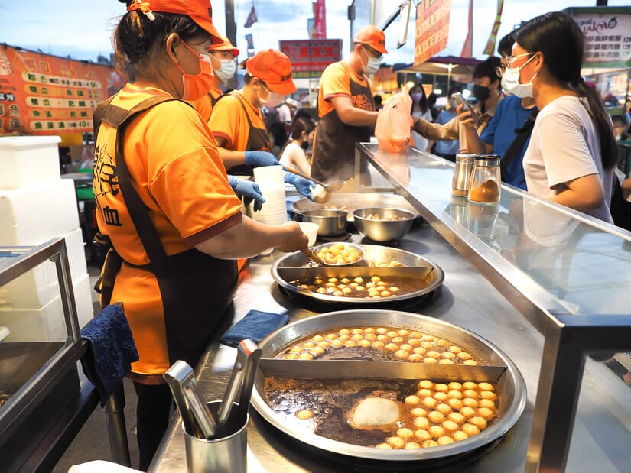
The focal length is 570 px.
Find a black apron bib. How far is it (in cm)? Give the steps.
Position in the image: (174, 273)
Endpoints: (108, 102), (204, 349)
Size in the image = sqrt((204 - 108)^2 + (349 - 102)^2) = 265 px
Real size: about 72.3 cm
Distance = focal length * real size / size in the image = 570 * 72.3 / 265 = 155.5 cm
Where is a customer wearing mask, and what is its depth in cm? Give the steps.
Position in the image: (563, 117)
Endpoints: (538, 16), (587, 213)
Size in the image = sqrt((587 - 538)^2 + (213 - 16)^2) = 203 px
Real size: about 68.9 cm
Distance = focal length * real size / size in the image = 570 * 68.9 / 203 = 193.5 cm
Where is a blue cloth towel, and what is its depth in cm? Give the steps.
Position in the image: (108, 350)
Endpoints: (103, 405), (112, 304)
Size in the image = sqrt((112 - 103)^2 + (405 - 304)^2) = 101 px
Real size: about 23.0 cm
Distance = focal length * real size / size in the image = 570 * 23.0 / 101 = 129.8 cm
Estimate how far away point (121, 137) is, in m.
1.372
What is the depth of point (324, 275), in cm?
183.0
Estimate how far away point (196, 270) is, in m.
1.541
